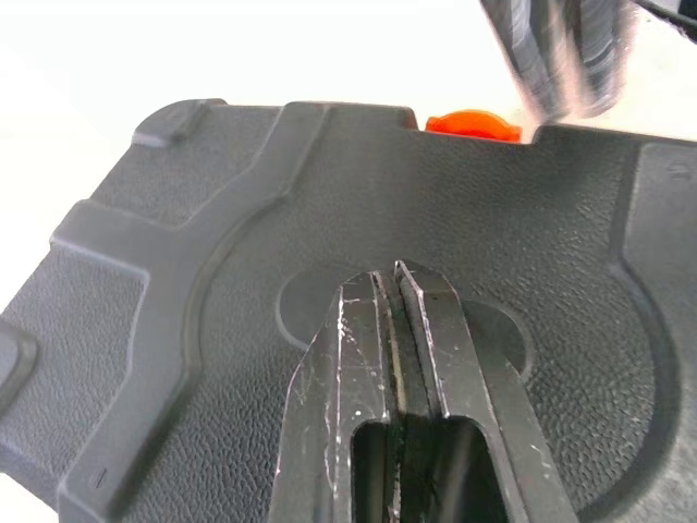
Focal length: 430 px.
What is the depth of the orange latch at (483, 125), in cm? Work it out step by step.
True span ≈ 3.1 cm
Edges: (429, 118), (521, 130)
Apparent span = sqrt((521 - 429)^2 + (130 - 118)^2) = 93 px
Depth = focal length * true span / apparent span = 430 * 3.1 / 93 = 14.3 cm
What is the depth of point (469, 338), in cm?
7.8
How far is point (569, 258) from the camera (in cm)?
10.9
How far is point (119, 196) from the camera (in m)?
0.16
